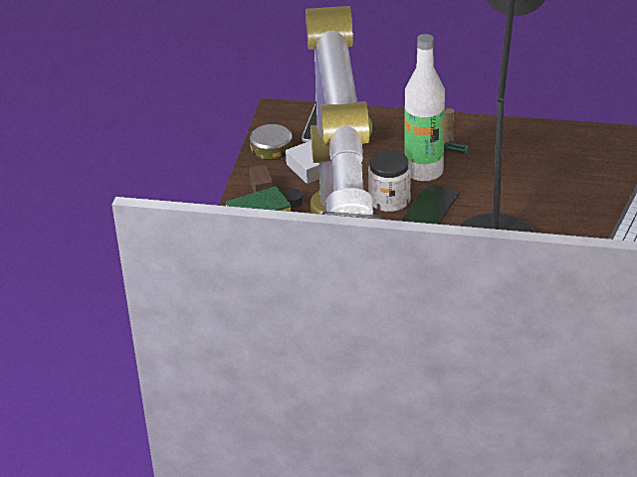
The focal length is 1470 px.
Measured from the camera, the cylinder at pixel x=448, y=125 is 9.7ft away.
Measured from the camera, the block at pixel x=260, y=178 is 9.3ft away.
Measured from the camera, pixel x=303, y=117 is 10.1ft away.
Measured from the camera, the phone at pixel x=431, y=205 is 9.2ft away.
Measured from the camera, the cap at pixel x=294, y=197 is 9.3ft away.
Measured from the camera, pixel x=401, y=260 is 7.2ft away.
